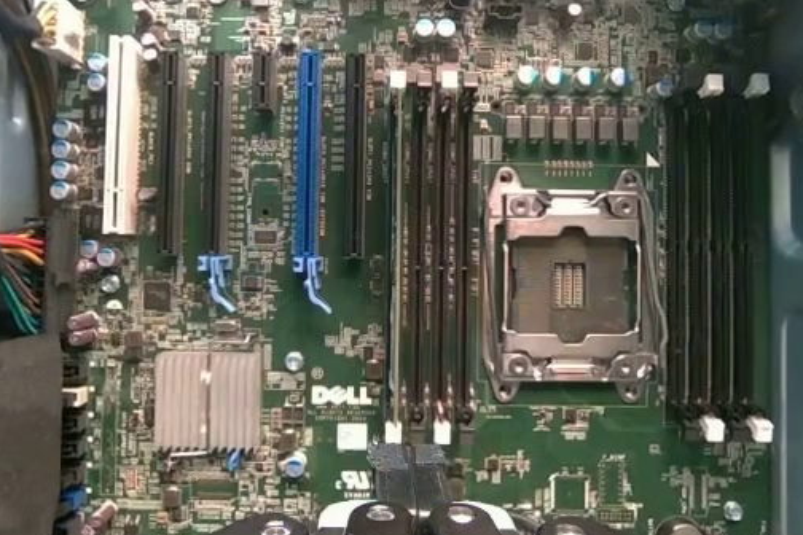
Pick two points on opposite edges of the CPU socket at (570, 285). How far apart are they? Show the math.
Actual size ≈ 8.4 cm
Edges: (569, 380), (572, 189)
Size in the image = √((572 − 569)² + (380 − 189)²) = 191 px
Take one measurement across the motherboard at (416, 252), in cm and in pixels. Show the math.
Actual size ≈ 30.5 cm
Edges: (82, 255), (766, 249)
Size in the image = √((766 − 82)² + (255 − 249)²) = 684 px
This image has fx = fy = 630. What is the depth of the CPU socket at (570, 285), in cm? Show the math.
Depth = focal length × actual size / size in the image = 630 × 8.4 / 191 = 27.7 cm
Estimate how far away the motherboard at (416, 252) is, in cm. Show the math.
Depth = focal length × actual size / size in the image = 630 × 30.5 / 684 = 28.1 cm
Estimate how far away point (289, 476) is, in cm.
27.7
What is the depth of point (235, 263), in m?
0.281
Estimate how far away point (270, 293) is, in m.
0.280
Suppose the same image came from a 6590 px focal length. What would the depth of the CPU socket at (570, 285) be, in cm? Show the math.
Depth = focal length × actual size / size in the image = 6590 × 8.4 / 191 = 289.8 cm
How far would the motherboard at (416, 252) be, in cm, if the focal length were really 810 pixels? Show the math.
Depth = focal length × actual size / size in the image = 810 × 30.5 / 684 = 36.1 cm
